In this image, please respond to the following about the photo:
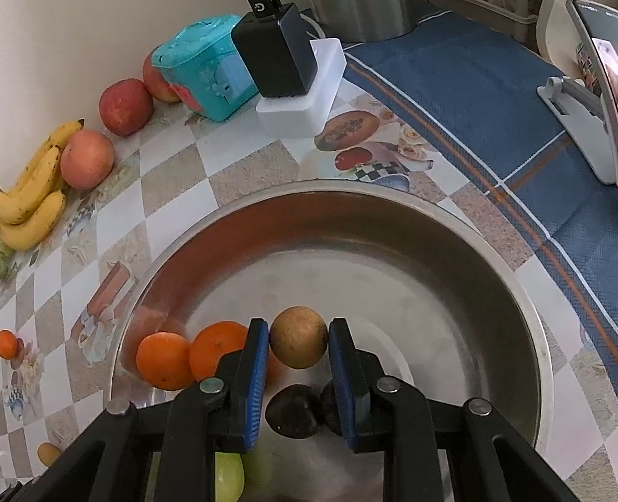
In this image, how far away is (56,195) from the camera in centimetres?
28.4

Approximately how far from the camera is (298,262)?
0.592 ft

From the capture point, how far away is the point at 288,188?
0.553 feet

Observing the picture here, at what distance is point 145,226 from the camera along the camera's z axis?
23.6cm

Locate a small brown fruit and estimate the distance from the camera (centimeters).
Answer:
(299,344), 12.1 centimeters

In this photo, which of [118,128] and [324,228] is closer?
[324,228]

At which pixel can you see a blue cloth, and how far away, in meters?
[496, 106], 0.196 meters

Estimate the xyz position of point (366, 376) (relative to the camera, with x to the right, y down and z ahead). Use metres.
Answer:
(0.018, 0.038, 0.086)

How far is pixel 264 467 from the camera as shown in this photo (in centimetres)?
13.6

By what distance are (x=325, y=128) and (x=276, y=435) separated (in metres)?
0.22

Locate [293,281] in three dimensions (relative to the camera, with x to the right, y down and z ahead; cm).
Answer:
(-0.9, 1.8, 17.8)

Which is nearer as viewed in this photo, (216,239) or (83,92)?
(216,239)

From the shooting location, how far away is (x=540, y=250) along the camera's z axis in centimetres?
14.4

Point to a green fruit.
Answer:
(229, 483)

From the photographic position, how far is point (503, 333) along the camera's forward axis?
116 millimetres

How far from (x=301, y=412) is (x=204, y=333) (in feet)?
0.20

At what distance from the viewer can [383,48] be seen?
264 mm

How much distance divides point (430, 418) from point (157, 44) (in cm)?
47.8

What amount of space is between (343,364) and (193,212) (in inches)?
7.12

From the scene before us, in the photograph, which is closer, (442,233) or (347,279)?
(442,233)

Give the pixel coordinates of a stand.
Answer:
(580, 134)
